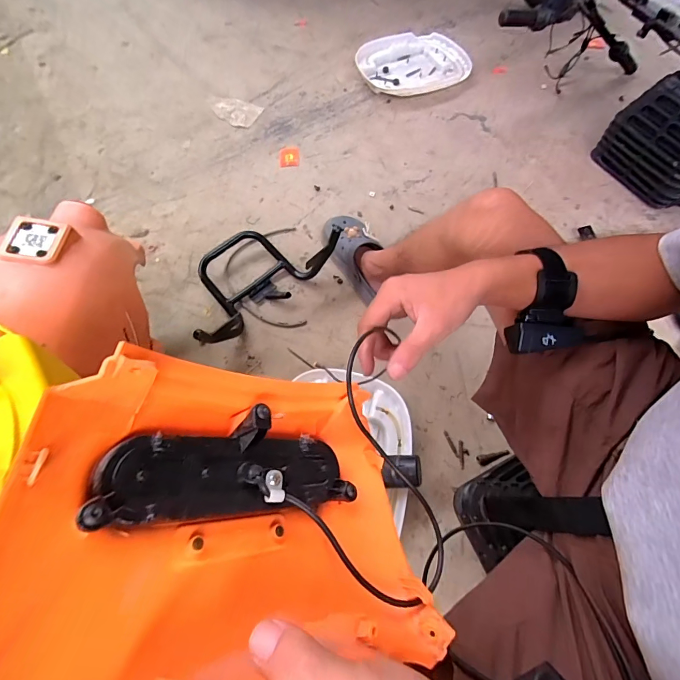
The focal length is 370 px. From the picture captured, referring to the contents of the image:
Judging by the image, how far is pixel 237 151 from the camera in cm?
100.0

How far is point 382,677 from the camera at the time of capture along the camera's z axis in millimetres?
177

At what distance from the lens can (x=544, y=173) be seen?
3.156ft

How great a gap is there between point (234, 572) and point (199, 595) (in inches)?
0.84

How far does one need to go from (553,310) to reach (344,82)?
3.551 feet

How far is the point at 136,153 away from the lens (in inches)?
39.66

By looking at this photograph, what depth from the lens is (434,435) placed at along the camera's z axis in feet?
2.324

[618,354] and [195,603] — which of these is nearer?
[195,603]

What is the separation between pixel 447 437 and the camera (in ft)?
2.324

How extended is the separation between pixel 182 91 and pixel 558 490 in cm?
134.1

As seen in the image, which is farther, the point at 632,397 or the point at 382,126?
the point at 382,126

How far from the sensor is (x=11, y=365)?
0.691ft

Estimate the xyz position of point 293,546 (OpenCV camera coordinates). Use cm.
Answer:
(-3.0, 13.5, 25.8)

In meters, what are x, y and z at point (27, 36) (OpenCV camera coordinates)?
(-1.022, -1.000, 1.216)

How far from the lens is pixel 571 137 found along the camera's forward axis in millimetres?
1006

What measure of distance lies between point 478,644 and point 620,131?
1.127 m

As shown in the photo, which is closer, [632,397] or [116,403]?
[116,403]

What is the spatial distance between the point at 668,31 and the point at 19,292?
50.43 inches

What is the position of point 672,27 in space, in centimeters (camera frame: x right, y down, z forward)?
(73.4, -69.0, 73.6)

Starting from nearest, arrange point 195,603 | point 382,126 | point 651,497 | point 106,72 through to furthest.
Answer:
1. point 195,603
2. point 651,497
3. point 382,126
4. point 106,72

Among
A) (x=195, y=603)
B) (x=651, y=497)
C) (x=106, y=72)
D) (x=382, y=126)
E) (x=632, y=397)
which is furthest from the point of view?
(x=106, y=72)

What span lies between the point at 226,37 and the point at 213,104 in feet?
1.020

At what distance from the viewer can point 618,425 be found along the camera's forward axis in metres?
0.357
